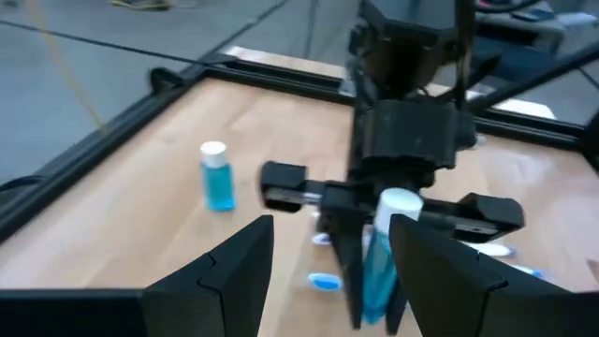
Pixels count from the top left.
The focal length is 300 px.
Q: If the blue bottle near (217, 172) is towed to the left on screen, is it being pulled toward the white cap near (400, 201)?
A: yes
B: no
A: B
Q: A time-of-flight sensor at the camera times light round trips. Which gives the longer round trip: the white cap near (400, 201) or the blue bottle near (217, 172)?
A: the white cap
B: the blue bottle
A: B
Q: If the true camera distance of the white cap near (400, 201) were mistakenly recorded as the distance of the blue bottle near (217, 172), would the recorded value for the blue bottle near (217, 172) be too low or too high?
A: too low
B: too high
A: A
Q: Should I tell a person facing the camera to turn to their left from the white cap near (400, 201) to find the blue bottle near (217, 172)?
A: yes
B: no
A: B
